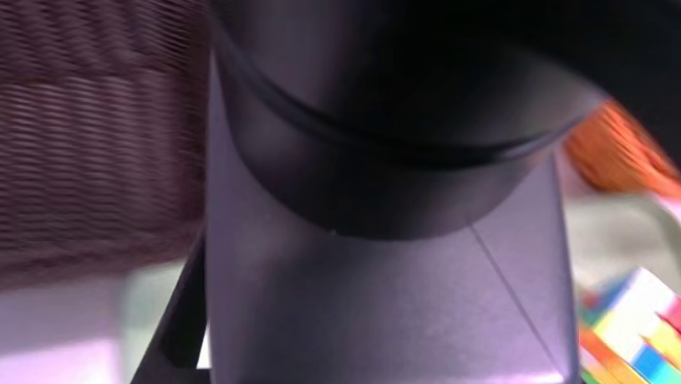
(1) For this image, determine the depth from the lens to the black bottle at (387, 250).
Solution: 7.0cm
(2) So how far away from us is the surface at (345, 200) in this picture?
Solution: 6.2cm
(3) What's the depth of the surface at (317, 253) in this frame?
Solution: 6.9cm
